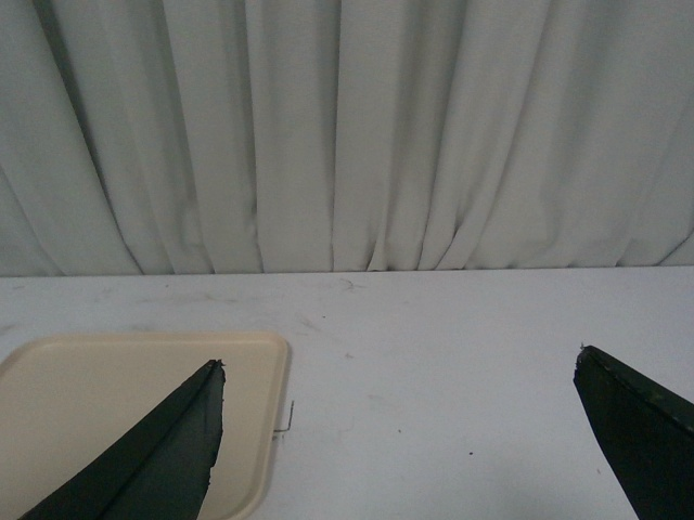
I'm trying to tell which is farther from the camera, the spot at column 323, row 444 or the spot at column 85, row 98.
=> The spot at column 85, row 98.
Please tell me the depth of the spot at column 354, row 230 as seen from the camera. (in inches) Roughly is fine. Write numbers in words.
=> Twenty-three inches.
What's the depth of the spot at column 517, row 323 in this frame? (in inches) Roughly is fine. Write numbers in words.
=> Twenty-one inches.
